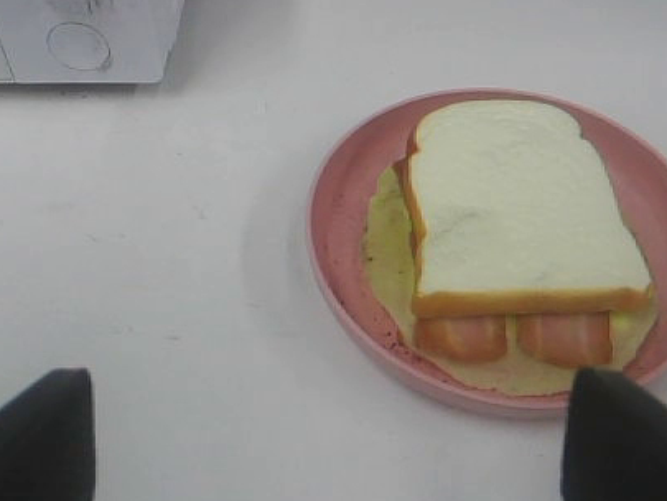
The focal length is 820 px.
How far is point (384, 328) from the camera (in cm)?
41.2
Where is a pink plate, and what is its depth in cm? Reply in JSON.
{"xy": [659, 208], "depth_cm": 45.4}
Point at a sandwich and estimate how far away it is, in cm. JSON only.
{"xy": [506, 266], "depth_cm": 38.6}
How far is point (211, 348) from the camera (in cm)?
41.7
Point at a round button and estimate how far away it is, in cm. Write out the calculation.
Pixel: (78, 46)
Endpoints: (48, 46), (107, 46)
Apparent span = 107 - 48 = 59 px
True span ≈ 3.6 cm
Distance = focal length × true span / apparent span = 820 × 3.6 / 59 = 50.0 cm
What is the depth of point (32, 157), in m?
0.50
